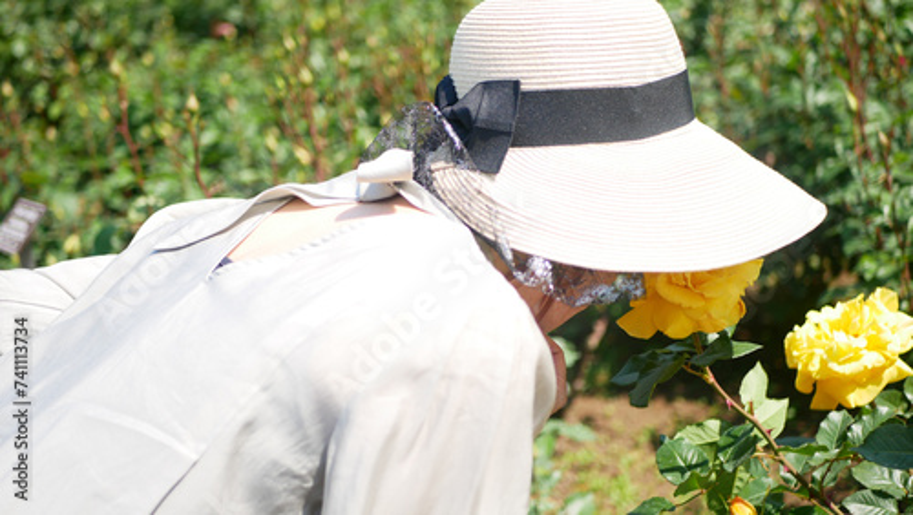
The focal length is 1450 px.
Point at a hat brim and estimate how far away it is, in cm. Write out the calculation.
Location: (636, 205)
Endpoints: (442, 198), (822, 209)
Size in the image = sqrt((822 - 442)^2 + (209 - 198)^2) = 380 px
Real size ≈ 29.3 cm
Depth = focal length * real size / size in the image = 1450 * 29.3 / 380 = 111.8 cm
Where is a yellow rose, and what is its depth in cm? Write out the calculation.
Location: (691, 302)
Endpoints: (619, 324), (756, 278)
Size in the image = sqrt((756 - 619)^2 + (324 - 278)^2) = 145 px
Real size ≈ 11.3 cm
Depth = focal length * real size / size in the image = 1450 * 11.3 / 145 = 113.0 cm
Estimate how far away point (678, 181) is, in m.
1.136
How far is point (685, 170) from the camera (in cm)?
114.6
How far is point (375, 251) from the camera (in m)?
1.034
